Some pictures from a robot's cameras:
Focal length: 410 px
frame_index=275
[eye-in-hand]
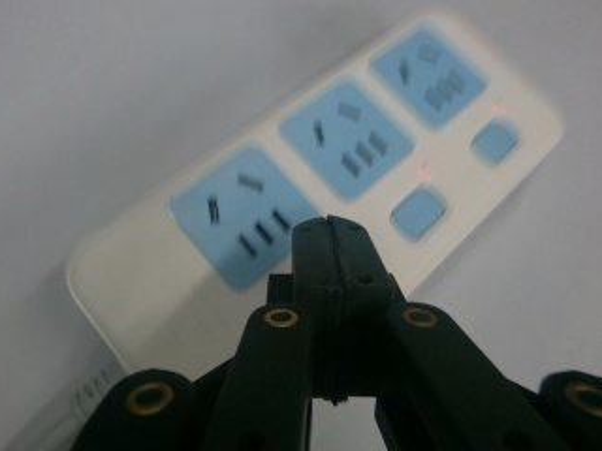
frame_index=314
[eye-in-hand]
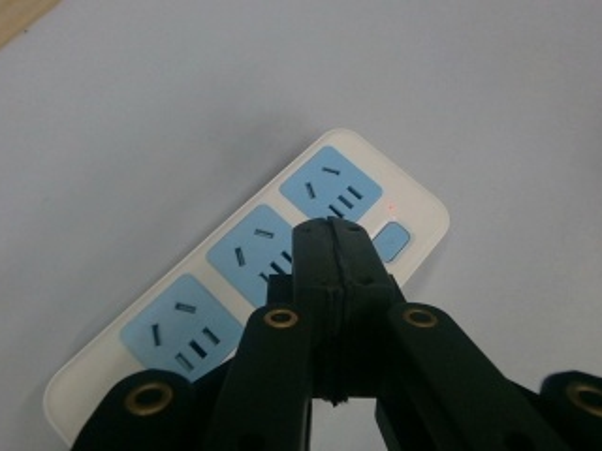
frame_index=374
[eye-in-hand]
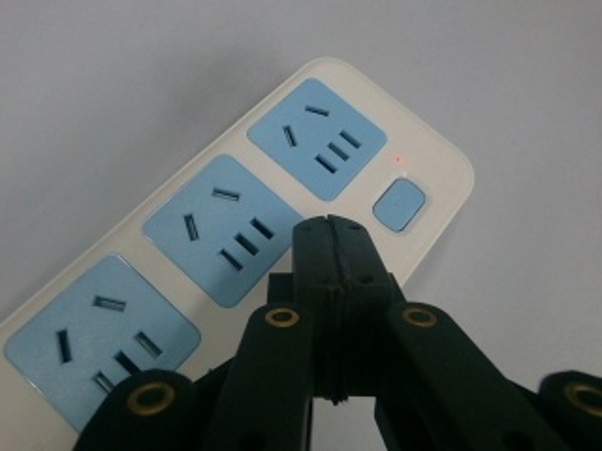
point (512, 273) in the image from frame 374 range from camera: 6.2 inches
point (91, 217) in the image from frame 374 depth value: 5.4 inches
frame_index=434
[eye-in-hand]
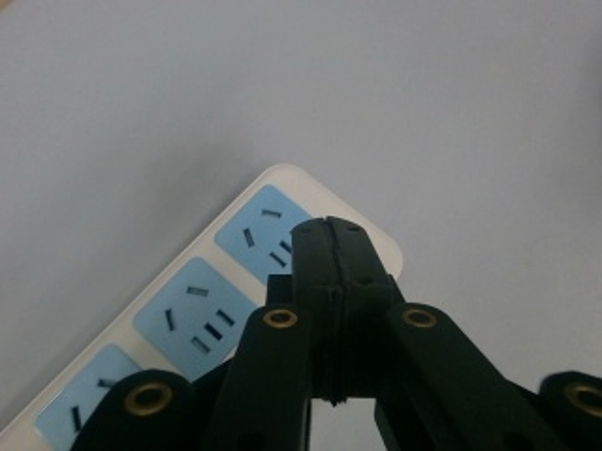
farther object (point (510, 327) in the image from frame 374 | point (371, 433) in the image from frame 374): point (510, 327) in the image from frame 374
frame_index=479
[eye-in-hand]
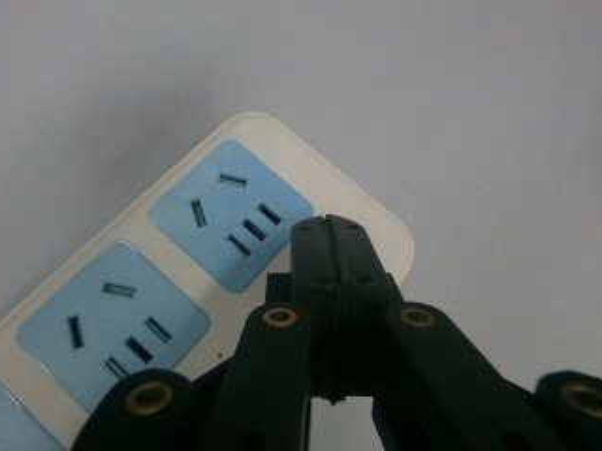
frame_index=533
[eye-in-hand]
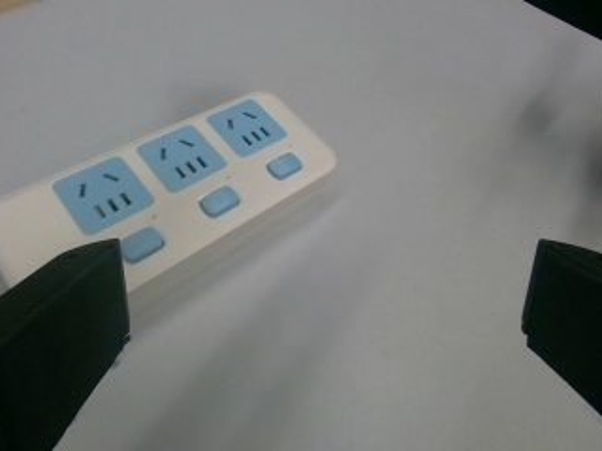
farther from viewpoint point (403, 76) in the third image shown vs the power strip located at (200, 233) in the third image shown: point (403, 76) in the third image shown
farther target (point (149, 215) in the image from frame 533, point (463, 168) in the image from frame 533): point (463, 168) in the image from frame 533
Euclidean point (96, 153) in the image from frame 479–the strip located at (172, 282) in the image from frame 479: 2.7 inches
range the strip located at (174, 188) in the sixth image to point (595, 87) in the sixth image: 16.3 inches
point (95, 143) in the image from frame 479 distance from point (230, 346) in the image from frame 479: 3.6 inches
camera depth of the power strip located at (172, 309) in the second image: 5.9 inches
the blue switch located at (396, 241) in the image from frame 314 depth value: 6.8 inches
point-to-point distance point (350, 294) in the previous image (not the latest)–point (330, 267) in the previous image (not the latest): 0.3 inches
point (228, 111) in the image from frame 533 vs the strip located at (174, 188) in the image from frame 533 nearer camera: the strip located at (174, 188) in the image from frame 533
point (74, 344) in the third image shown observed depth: 3.8 inches
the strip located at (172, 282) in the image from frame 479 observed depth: 4.1 inches
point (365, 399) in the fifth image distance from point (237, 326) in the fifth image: 2.0 inches
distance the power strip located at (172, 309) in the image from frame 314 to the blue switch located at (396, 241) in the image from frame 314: 3.7 inches
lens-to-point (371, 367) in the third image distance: 3.2 inches
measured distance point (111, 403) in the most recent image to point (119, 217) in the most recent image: 3.1 inches
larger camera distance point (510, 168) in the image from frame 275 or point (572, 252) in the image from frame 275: point (572, 252) in the image from frame 275
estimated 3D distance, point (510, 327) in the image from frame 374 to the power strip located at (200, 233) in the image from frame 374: 4.5 inches
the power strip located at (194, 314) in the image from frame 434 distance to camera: 5.7 inches
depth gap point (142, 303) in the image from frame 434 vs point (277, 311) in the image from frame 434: 2.8 inches
